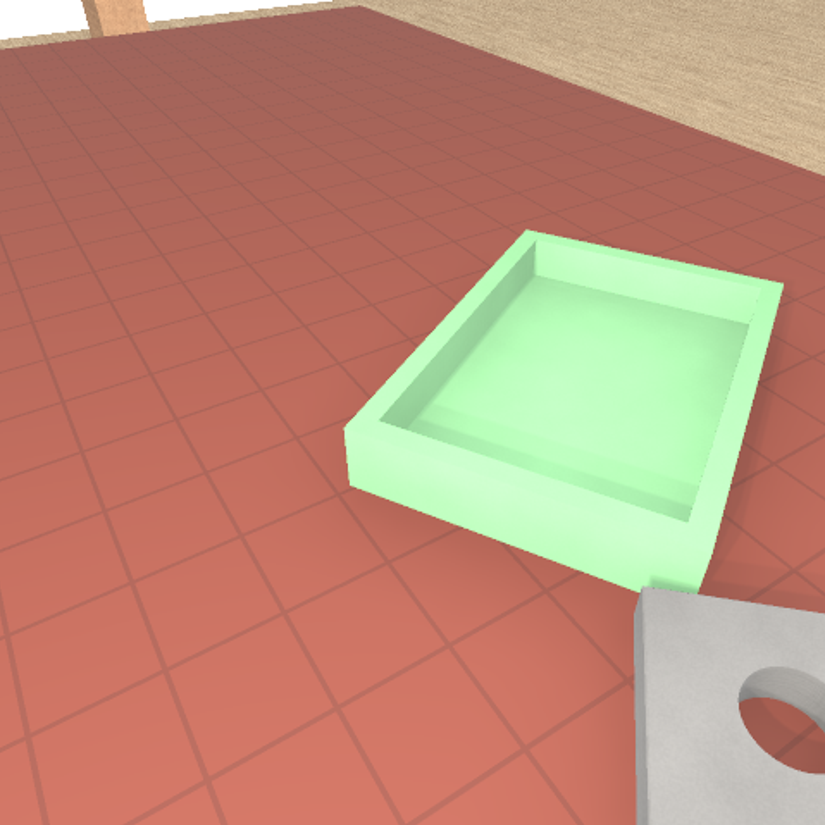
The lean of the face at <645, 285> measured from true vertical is 0 deg.
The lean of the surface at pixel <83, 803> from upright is 90 deg.
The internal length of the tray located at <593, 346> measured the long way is 6 inches.
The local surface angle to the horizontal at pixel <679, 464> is 0 deg.
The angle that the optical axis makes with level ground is 39 deg.
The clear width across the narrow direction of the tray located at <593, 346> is 4 inches.
